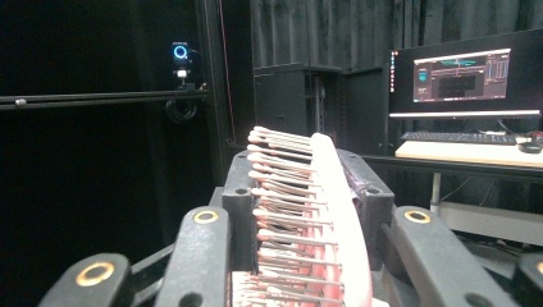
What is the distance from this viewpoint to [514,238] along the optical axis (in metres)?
1.30

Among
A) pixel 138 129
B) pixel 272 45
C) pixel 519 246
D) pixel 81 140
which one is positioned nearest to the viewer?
pixel 81 140

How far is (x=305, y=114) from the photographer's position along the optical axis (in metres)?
1.50

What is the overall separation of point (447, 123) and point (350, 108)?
559mm

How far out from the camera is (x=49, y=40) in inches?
37.56

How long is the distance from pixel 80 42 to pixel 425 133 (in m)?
1.53

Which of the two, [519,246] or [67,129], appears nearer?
[67,129]

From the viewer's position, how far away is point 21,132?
0.92 meters

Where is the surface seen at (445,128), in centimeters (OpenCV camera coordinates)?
(93.3, -13.9, 147.5)

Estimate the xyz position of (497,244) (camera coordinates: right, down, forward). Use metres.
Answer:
(1.358, 0.541, 1.647)

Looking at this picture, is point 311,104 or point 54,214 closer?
point 54,214

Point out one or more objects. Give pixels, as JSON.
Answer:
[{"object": "hairbrush", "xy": [307, 211]}]

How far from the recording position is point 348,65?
193.5 cm

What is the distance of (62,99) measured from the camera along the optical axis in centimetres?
93.5

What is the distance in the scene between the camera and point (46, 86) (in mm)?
954

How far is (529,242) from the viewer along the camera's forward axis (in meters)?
1.28

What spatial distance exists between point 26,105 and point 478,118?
5.794 ft

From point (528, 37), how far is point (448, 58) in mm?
269
